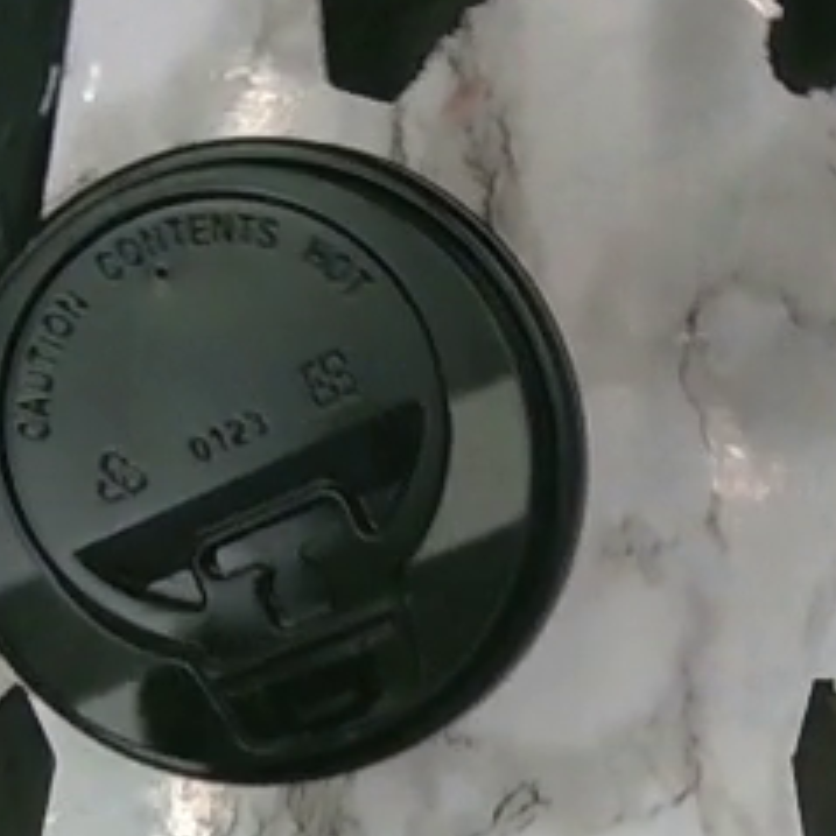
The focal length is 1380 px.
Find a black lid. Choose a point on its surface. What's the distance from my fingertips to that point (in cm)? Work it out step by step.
Where the fingertips would meet: at (415, 745), depth ≈ 14.9 cm
Black lid: at (271, 431), depth ≈ 17.8 cm
Forward = object depth - fingertip depth = 17.8 - 14.9 = 2.9 cm
Right of the fingertips ≈ -2.0 cm
Down from the fingertips ≈ -3.7 cm
Straight-line distance = sqrt(forward^2 + right^2 + down^2) = sqrt(2.9^2 + (-2.0)^2 + (-3.7)^2) = 5.1 cm
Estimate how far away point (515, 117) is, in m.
0.304
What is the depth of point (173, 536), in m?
0.179
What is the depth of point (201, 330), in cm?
17.8
